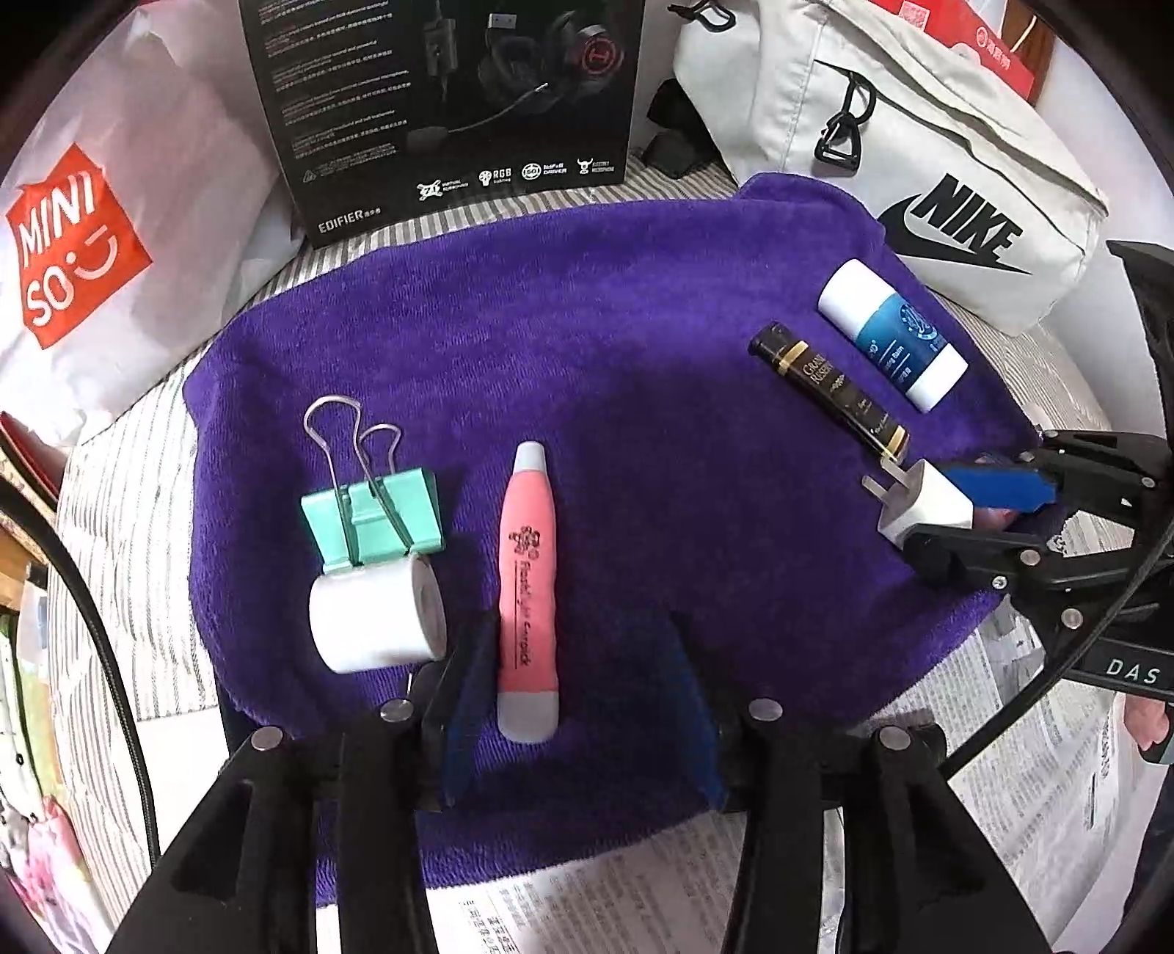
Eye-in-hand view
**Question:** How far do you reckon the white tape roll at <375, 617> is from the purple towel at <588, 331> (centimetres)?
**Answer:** 13.4 centimetres.

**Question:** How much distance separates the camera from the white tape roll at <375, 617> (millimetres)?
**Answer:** 101 millimetres.

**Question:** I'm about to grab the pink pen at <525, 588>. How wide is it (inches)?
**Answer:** 0.6 inches.

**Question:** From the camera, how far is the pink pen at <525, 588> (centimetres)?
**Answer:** 12.0 centimetres.

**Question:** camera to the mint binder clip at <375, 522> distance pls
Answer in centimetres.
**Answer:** 12.5 centimetres.

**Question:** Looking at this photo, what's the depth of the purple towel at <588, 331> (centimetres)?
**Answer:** 17.4 centimetres.

